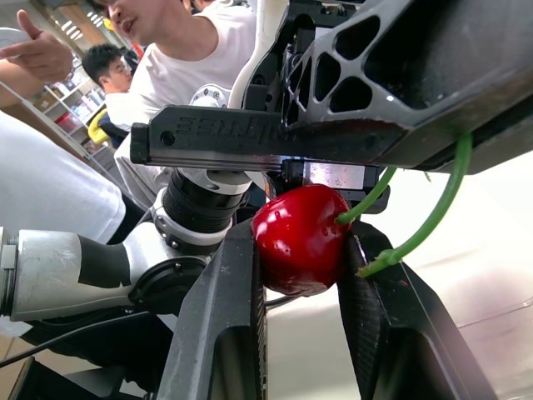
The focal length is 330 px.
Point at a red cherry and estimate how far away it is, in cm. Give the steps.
Position in the image: (296, 234)
Opposite edges: (293, 189), (317, 293)
Apparent size = √((317 - 293)² + (293 - 189)²) = 107 px
Physical size ≈ 2.6 cm
Distance from the camera = focal length × physical size / apparent size = 330 × 2.6 / 107 = 8.0 cm
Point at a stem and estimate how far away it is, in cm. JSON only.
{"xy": [439, 209], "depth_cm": 6.1}
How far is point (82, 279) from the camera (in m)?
0.229
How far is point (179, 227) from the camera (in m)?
0.261
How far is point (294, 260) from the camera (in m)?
0.074
